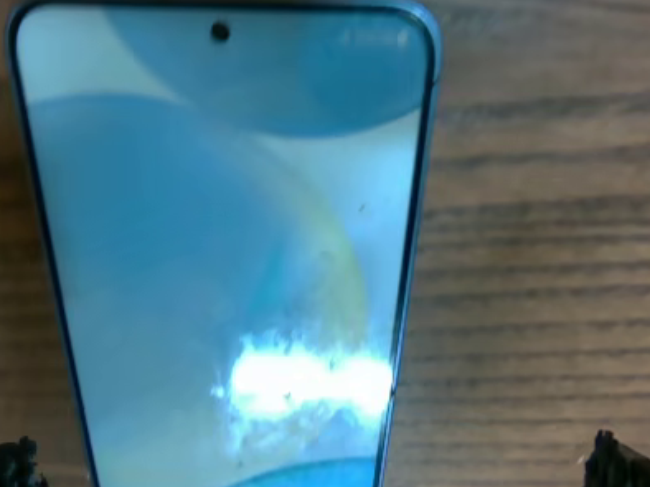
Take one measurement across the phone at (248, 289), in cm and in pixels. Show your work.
Actual size ≈ 7.5 cm
Edges: (53, 288), (408, 290)
Size in the image = √((408 − 53)² + (290 − 288)²) = 355 px
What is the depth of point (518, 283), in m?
0.12
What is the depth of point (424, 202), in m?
0.11
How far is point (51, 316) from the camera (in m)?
0.13
